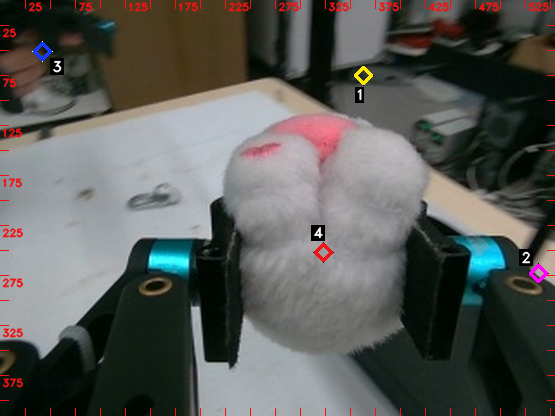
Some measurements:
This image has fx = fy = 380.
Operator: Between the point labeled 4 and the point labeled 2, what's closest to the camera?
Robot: The point labeled 4.
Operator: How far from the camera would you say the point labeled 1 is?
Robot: 255.9 cm.
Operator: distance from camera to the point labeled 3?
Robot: 33.4 cm.
